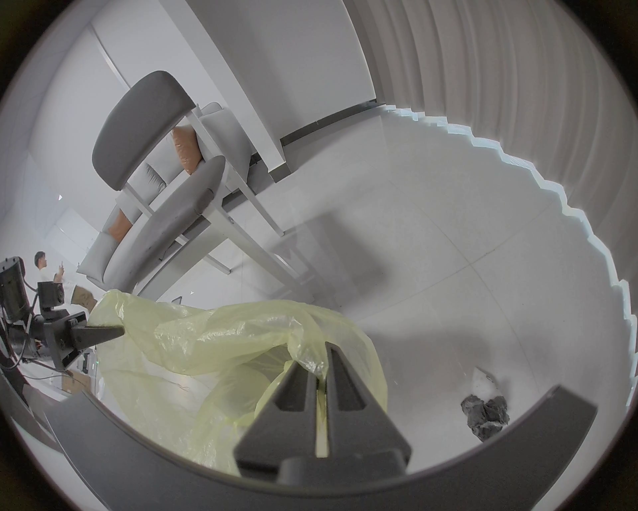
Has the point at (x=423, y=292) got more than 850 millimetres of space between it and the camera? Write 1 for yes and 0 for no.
0
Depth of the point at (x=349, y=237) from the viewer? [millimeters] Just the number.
635
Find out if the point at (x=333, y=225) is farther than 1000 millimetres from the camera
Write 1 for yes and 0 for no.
0
